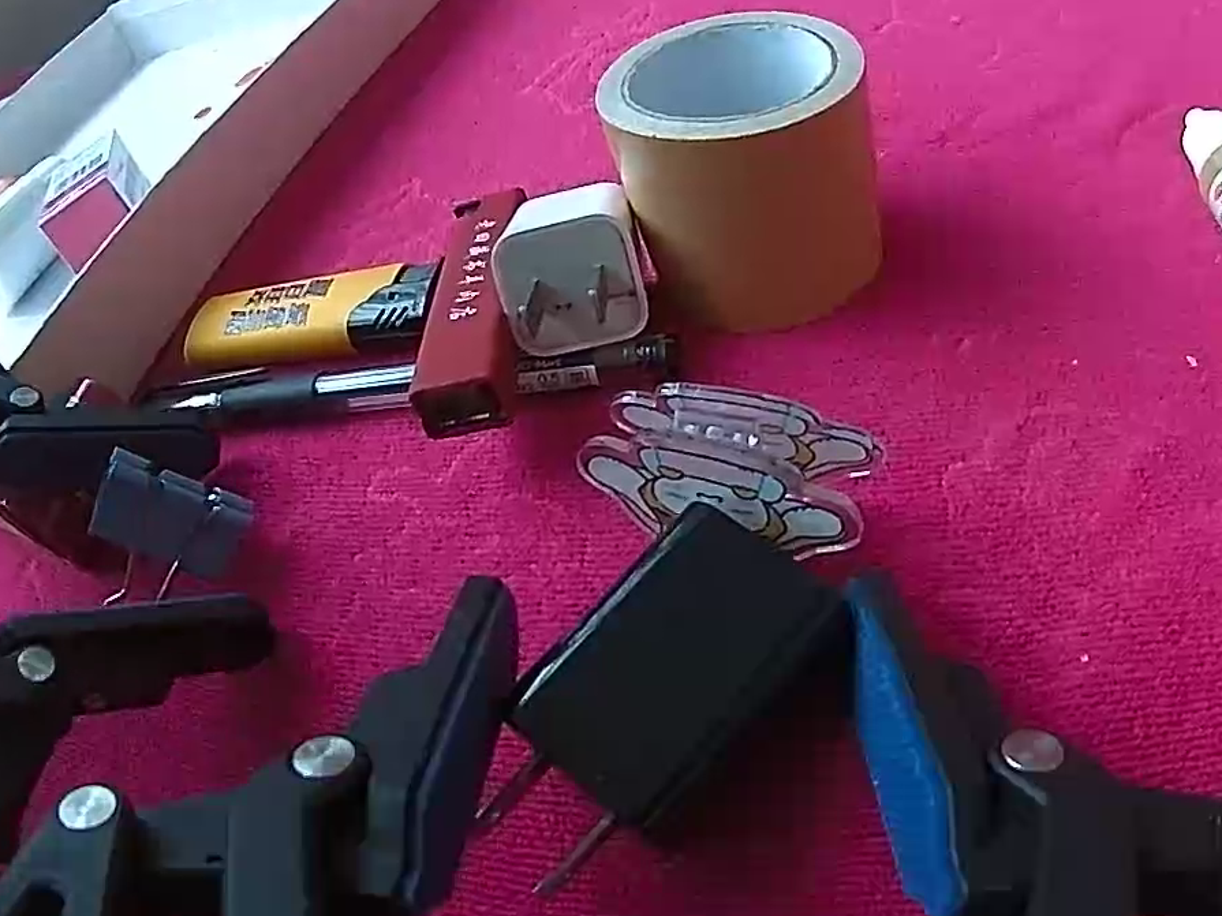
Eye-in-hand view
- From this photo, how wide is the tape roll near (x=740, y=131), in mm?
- Something like 46 millimeters.
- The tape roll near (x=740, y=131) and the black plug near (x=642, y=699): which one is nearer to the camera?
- The black plug is the nearer one.
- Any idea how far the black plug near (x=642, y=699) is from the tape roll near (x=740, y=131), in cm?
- It comes to 9.0 centimeters.
